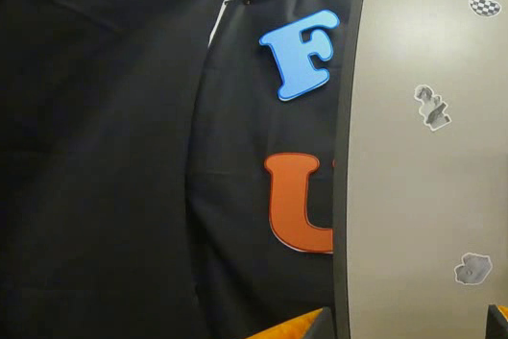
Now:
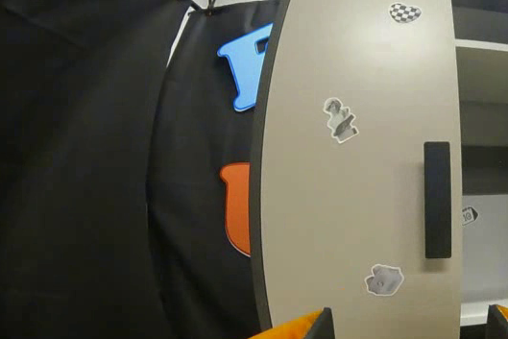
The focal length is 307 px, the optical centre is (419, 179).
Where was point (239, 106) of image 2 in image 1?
[284, 95]
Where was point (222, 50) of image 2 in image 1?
[264, 39]
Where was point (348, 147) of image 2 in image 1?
[441, 135]
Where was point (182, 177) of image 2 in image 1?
[224, 167]
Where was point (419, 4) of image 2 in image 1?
out of view
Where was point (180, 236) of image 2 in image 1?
[219, 228]
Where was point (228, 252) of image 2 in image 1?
[272, 244]
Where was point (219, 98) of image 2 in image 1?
[262, 87]
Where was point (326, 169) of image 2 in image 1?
[418, 156]
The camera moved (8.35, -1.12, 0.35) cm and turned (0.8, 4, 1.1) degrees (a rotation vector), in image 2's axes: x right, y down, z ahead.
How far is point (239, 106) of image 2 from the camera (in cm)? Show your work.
In image 1: (284, 95)
Lens distortion: too large to triangulate
Depth ≈ 77.8 cm
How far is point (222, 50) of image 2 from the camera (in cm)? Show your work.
In image 1: (264, 39)
Lens distortion: too large to triangulate
Depth ≈ 76.7 cm
